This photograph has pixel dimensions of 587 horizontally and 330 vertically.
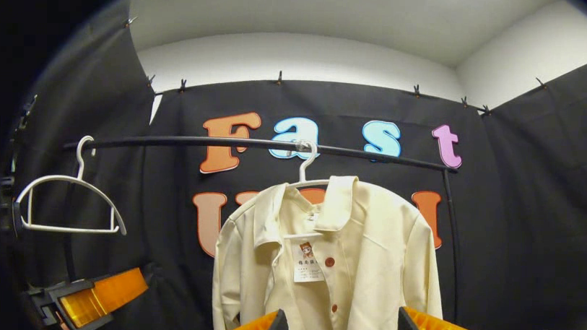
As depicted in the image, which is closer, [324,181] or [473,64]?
[324,181]

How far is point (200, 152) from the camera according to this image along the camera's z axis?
1052 millimetres

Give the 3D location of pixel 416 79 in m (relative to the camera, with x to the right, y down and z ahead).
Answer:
(1.285, -1.163, 2.175)

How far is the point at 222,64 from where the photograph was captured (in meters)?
1.974

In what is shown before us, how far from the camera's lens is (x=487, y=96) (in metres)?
1.746

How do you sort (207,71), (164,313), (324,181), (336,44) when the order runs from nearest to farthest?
(324,181) → (164,313) → (207,71) → (336,44)

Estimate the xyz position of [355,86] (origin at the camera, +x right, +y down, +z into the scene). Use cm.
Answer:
(34.2, -54.9, 128.0)

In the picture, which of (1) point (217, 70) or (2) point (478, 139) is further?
(1) point (217, 70)

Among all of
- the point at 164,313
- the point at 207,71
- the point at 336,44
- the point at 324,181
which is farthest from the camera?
the point at 336,44

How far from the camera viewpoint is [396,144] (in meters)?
1.081

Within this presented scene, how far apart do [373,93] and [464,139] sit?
66.3 cm

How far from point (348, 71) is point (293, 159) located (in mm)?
1626

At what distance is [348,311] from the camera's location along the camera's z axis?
29.0 cm

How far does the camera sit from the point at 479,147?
1.145 m

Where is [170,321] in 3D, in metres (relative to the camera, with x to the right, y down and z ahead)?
(-0.633, 0.747, 0.715)

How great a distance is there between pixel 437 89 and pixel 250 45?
2.116 meters

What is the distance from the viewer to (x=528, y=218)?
0.778 metres

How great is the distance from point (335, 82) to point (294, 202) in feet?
3.554

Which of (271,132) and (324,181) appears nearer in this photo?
(324,181)

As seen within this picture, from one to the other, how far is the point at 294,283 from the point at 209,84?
4.415 ft

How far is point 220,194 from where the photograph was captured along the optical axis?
37.98 inches

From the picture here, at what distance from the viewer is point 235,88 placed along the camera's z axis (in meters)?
1.266

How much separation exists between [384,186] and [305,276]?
750 mm
